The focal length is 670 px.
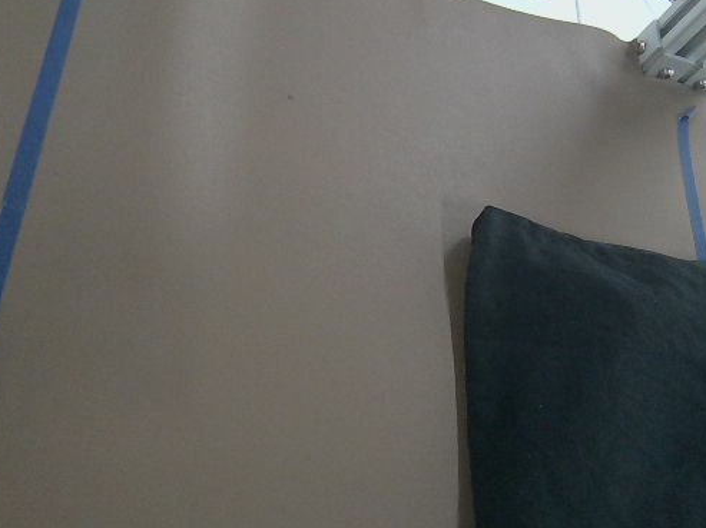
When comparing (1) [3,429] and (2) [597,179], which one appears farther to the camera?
(2) [597,179]

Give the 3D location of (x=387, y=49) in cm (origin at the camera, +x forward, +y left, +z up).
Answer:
(41.7, -2.2, 13.3)

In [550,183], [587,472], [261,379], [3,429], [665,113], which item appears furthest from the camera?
[665,113]

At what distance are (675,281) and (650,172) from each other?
8.1cm

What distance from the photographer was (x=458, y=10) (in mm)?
449

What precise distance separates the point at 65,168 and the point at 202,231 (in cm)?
7.0

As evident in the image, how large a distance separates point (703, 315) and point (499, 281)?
5.72 inches

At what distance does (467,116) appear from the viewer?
415mm

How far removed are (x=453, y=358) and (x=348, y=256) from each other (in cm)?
7.7

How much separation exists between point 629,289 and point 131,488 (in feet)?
0.962

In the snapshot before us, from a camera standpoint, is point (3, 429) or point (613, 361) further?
point (613, 361)

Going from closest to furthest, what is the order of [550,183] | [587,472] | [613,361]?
1. [587,472]
2. [613,361]
3. [550,183]

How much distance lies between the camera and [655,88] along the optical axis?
0.475 metres

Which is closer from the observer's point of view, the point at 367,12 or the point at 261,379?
the point at 261,379

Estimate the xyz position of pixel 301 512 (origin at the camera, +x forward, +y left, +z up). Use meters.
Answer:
(0.295, 0.023, -0.111)

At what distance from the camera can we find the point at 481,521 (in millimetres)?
314

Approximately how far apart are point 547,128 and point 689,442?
0.692 feet

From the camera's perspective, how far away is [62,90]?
0.344m

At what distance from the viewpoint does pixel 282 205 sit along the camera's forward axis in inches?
13.90

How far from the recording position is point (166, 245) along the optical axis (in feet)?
1.072

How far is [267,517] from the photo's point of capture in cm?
29.0

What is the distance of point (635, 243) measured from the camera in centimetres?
41.4

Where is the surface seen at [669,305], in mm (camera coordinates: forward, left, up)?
(398, -194, -25)
